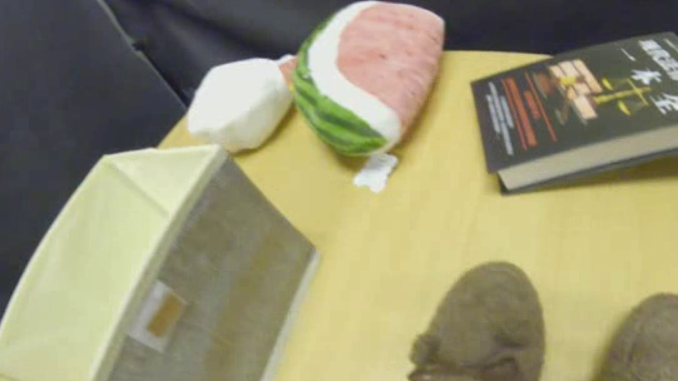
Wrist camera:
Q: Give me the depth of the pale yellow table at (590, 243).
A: Somewhere near 29.1 cm.
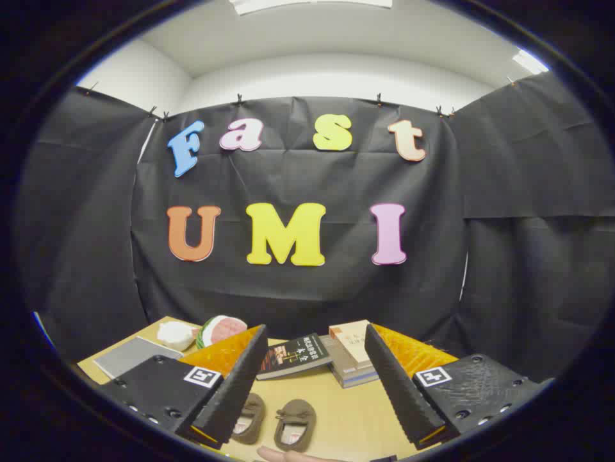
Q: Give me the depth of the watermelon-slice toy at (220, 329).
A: Somewhere near 62.9 cm.
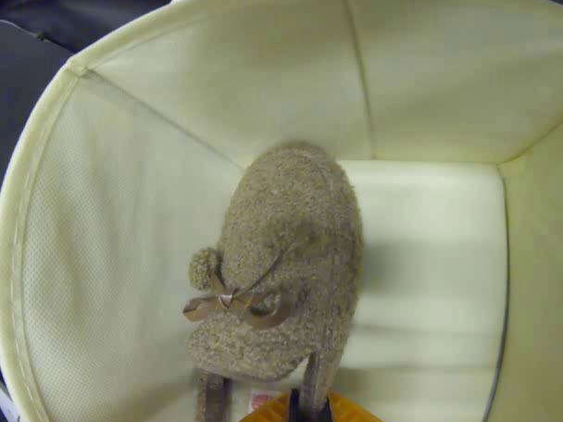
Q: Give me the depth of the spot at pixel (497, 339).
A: Somewhere near 12.8 cm.
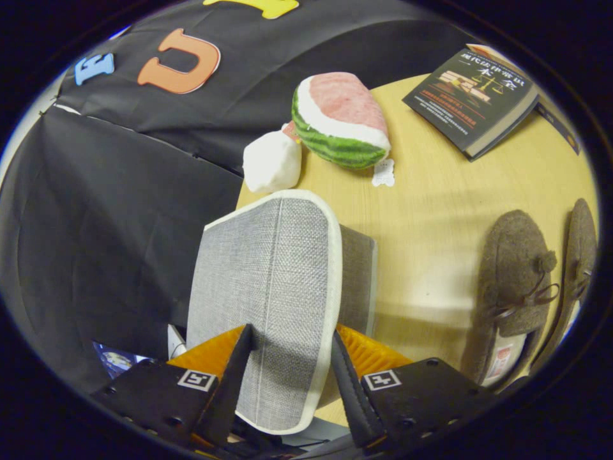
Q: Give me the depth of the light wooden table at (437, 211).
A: Somewhere near 23.3 cm.
